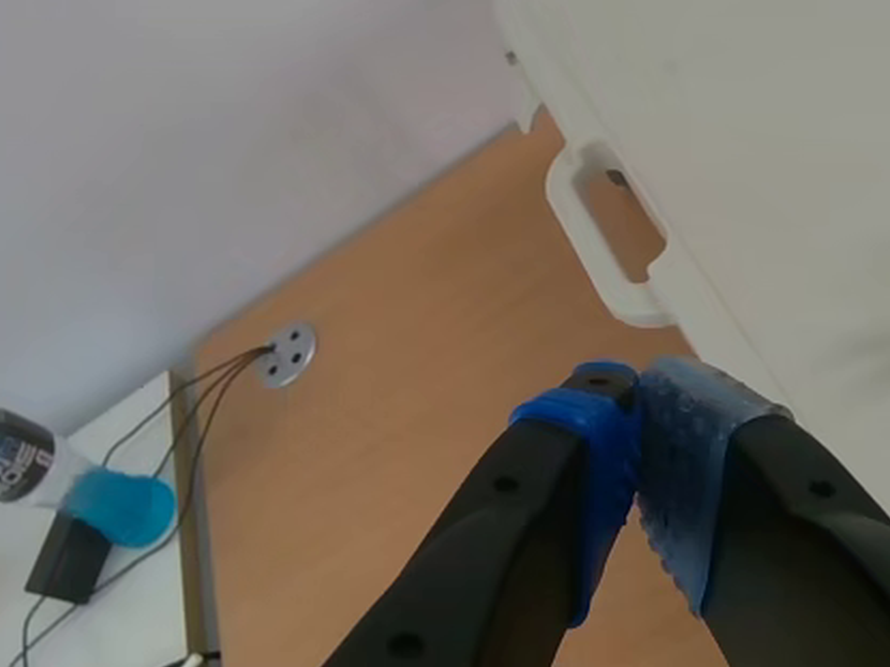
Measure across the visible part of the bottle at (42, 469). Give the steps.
True size ≈ 6.0 cm
Opposite edges: (30, 504), (55, 435)
Size in the image = √((55 - 30)² + (504 - 435)²) = 73 px
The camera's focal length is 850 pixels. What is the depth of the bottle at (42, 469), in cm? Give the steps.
Distance from the camera = focal length × true size / size in the image = 850 × 6.0 / 73 = 69.9 cm
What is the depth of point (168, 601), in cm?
74.6
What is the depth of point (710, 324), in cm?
38.6
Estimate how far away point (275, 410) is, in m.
0.815
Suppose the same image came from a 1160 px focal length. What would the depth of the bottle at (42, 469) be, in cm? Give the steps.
Distance from the camera = focal length × true size / size in the image = 1160 × 6.0 / 73 = 95.3 cm
